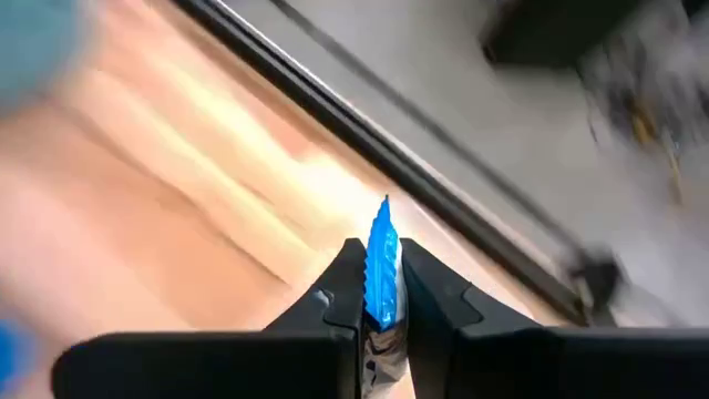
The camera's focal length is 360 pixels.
(1) The point at (691, 91) is further than the point at (144, 275) by how much?
A: 14 feet B: 8 feet
Solution: B
(2) For this image, determine the depth of the point at (459, 143).
A: 11 feet B: 46 feet C: 23 feet D: 6 feet
Solution: D
(3) Looking at this photo, what's the depth of the point at (530, 99)?
A: 7 feet B: 4 feet C: 11 feet
Solution: A
(4) Taking depth into account, what's the distance between the point at (459, 143) and the point at (530, 99)?
A: 2 feet B: 1 foot
Solution: A
(5) how far behind the point at (134, 289), depth-wise, is the point at (535, 162)?
A: 5 feet B: 2 feet
Solution: A
(6) Need depth of the point at (647, 147) from the camera.
A: 7 feet B: 2 feet C: 3 feet
Solution: A
